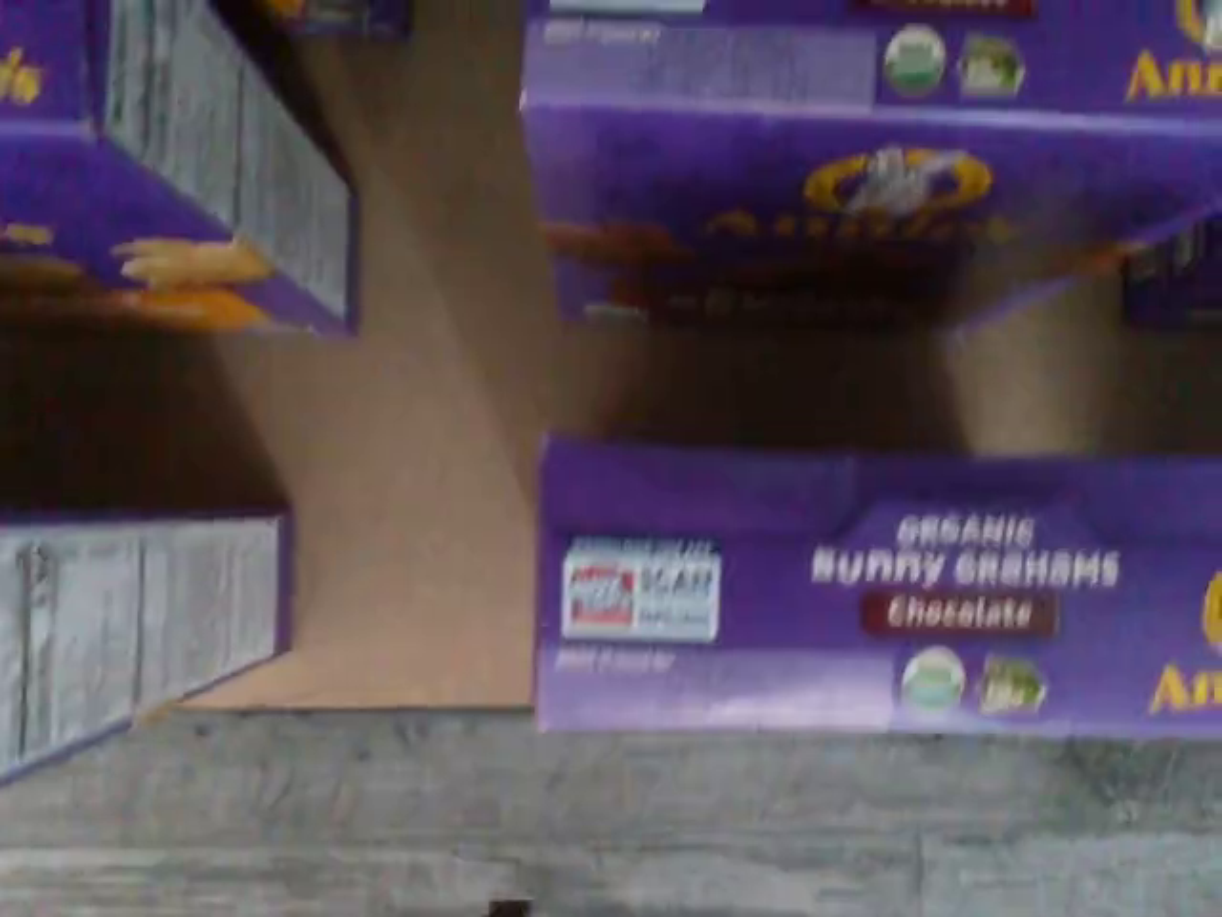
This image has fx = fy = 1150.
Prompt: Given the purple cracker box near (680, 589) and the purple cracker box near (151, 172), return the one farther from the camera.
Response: My answer is the purple cracker box near (151, 172).

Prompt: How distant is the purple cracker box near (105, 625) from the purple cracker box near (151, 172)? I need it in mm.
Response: Just about 92 millimeters.

